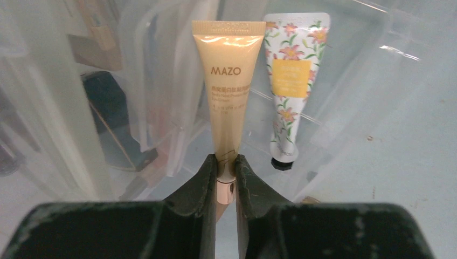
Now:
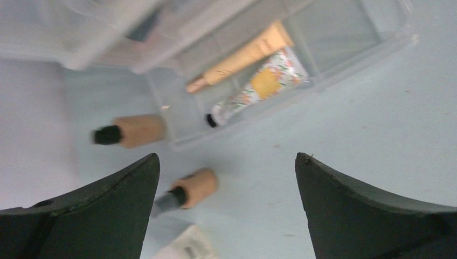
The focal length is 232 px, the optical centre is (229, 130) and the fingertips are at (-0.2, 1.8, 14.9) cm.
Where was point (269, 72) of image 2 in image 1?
[280, 62]
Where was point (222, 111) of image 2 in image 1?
[282, 146]
